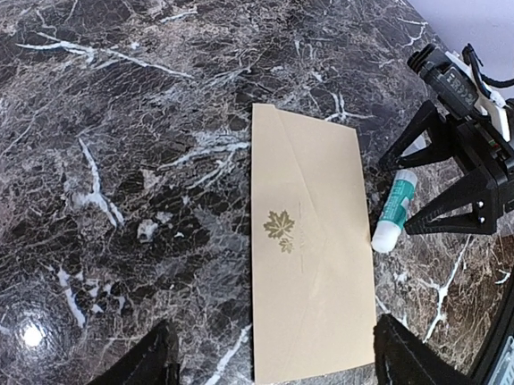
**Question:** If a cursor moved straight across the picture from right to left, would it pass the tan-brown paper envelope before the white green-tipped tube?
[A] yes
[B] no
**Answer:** B

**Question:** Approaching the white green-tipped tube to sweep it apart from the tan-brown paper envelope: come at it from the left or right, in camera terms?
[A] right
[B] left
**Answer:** B

